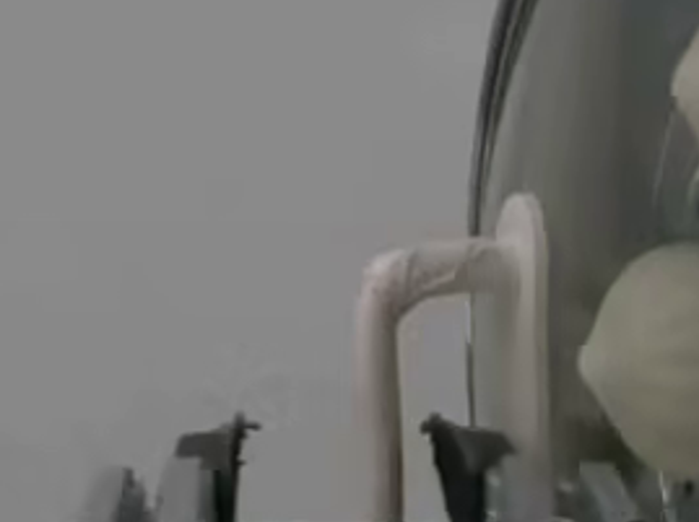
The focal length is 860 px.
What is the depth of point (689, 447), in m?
0.27
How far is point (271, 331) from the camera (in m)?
0.53
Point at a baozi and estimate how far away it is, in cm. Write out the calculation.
Position in the image: (684, 349)
Edge pixels: (683, 245), (683, 476)
Apparent size = 476 − 245 = 231 px
Actual size ≈ 7.5 cm
Distance from the camera = focal length × actual size ÷ apparent size = 860 × 7.5 ÷ 231 = 27.9 cm
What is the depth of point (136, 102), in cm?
52.2
